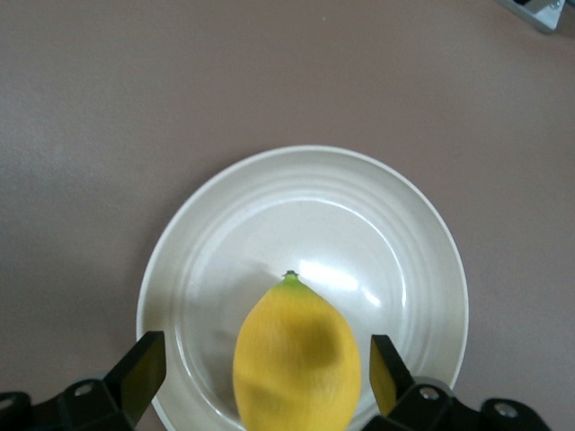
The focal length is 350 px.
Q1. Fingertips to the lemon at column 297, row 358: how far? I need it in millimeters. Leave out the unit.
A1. 16

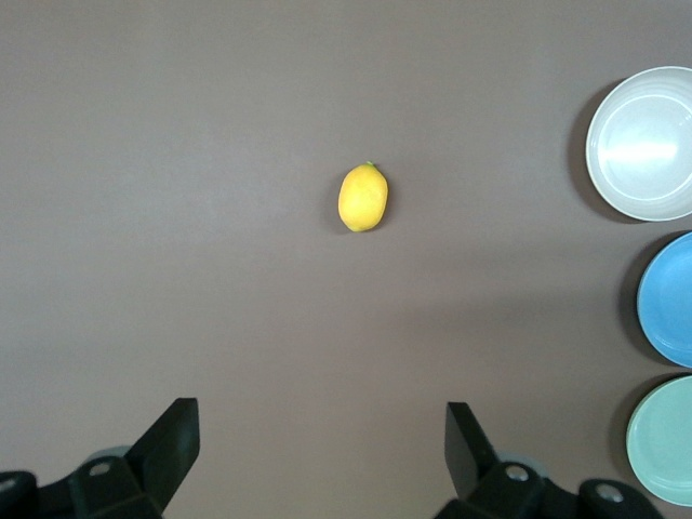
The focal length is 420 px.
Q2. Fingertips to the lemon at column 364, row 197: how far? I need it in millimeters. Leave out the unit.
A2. 392

